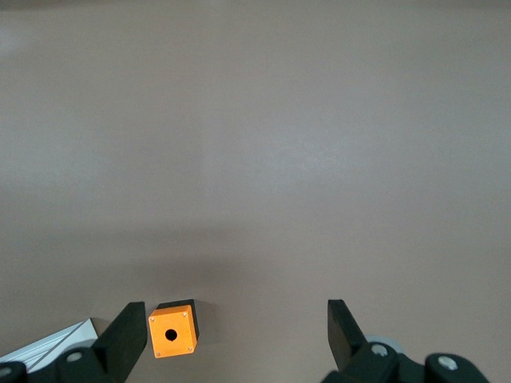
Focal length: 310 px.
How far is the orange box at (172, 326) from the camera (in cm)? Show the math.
True size ≈ 8.7 cm
Edge pixels: (170, 305), (176, 355)
Apparent size = √((176 − 170)² + (355 − 305)²) = 50 px
Depth = focal length × true size ÷ apparent size = 310 × 8.7 ÷ 50 = 53.9 cm
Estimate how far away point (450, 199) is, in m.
0.612
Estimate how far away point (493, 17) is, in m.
0.602
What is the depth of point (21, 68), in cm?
59.5
